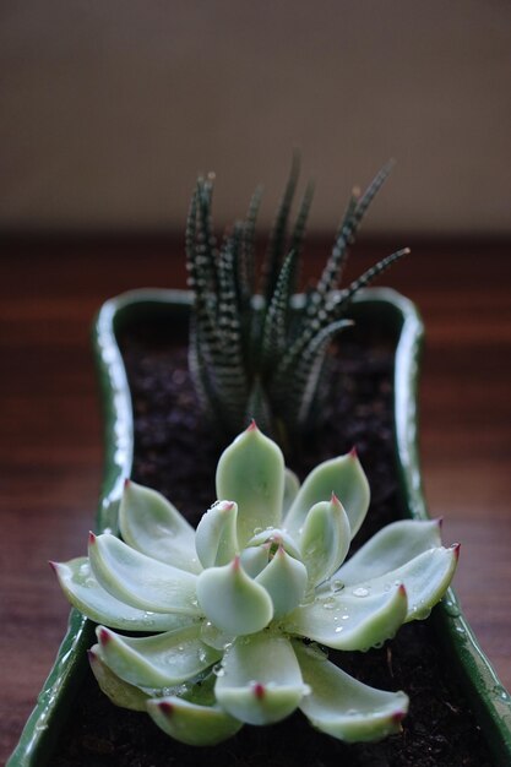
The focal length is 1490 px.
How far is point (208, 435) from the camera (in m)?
0.407
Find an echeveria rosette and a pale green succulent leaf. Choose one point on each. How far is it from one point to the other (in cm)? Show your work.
Echeveria rosette: pixel (253, 600), depth: about 28.6 cm
Pale green succulent leaf: pixel (108, 603), depth: about 31.0 cm
Difference across the image: about 3.0 cm
Depth difference = 31.0 - 28.6 = 2.4 cm
Straight-line distance = sqrt(difference across the image^2 + depth difference^2) = sqrt(3.0^2 + 2.4^2) = 3.8 cm
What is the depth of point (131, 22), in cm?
51.1
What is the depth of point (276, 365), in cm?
38.9
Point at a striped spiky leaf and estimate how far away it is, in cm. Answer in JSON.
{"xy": [265, 324], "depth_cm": 38.3}
